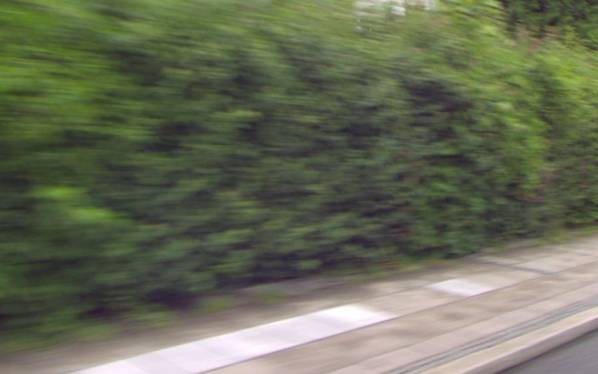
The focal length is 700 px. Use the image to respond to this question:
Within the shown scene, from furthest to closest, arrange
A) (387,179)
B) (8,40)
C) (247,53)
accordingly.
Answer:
1. (387,179)
2. (247,53)
3. (8,40)

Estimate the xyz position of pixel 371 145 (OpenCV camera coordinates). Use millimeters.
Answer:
(705, -390, 6747)

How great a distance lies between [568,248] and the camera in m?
8.60

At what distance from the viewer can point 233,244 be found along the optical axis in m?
5.85

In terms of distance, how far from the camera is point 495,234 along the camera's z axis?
900 cm

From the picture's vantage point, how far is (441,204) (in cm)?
774

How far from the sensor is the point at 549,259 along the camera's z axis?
7851 mm

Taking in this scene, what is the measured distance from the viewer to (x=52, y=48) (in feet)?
14.4

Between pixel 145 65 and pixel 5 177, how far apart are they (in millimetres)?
1188

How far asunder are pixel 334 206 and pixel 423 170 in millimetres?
1134

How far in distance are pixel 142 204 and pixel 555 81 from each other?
601 centimetres

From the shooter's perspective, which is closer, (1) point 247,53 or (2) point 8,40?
(2) point 8,40

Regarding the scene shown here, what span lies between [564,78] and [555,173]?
1311mm

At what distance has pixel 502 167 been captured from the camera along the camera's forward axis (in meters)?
8.02

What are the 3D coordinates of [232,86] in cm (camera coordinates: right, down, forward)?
(-52, -76, 549)

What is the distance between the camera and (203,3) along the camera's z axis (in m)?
5.20

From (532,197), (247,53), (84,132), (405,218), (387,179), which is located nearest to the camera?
(84,132)

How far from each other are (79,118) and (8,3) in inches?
31.7

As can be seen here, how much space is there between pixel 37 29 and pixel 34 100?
43 centimetres

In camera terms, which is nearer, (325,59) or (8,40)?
(8,40)

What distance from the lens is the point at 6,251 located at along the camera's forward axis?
457 centimetres

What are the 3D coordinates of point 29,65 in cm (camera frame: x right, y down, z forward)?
(-164, -71, 428)

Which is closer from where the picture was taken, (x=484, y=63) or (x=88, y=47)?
(x=88, y=47)
